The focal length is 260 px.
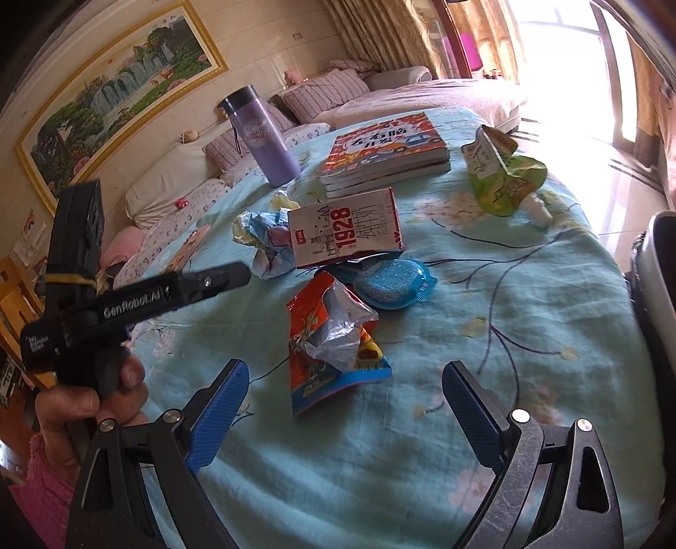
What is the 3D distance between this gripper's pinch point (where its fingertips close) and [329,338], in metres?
0.016

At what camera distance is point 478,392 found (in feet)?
0.259

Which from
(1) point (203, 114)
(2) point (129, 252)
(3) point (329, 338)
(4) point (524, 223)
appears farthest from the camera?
(1) point (203, 114)

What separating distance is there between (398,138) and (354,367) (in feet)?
0.986

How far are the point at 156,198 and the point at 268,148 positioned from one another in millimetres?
1690

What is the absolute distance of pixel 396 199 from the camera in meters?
0.251

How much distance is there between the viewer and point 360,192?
0.298 meters

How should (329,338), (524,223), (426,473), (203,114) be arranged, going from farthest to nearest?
(203,114) → (524,223) → (329,338) → (426,473)

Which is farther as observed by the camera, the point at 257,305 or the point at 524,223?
the point at 257,305

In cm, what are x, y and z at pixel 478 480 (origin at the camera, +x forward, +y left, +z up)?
(8.2, -6.1, -8.7)

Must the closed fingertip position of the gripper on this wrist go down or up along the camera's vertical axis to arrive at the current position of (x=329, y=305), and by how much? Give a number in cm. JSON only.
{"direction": "up", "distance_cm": 2.7}

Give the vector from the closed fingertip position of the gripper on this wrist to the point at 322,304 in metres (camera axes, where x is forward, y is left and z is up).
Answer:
(0.026, 0.013, 0.027)

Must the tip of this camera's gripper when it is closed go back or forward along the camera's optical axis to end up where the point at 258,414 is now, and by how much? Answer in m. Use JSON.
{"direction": "forward", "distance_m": 0.024}

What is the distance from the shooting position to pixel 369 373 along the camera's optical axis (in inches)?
5.15

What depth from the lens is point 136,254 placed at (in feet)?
4.089

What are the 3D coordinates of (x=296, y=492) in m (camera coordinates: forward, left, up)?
(0.108, 0.025, -0.111)

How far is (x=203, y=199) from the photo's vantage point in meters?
1.304

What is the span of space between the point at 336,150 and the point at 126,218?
1.987m

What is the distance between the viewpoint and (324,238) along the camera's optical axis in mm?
191

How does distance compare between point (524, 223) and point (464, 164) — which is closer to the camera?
point (524, 223)

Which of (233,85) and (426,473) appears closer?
(426,473)

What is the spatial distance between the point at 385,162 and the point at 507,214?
150mm

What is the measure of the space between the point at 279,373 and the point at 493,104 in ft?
4.957

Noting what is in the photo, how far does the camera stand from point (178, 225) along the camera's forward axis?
3.992 feet

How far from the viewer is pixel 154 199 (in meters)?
1.446

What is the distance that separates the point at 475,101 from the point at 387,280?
4.275ft

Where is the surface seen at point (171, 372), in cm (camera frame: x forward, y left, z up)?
(22.1, 18.0, -8.7)
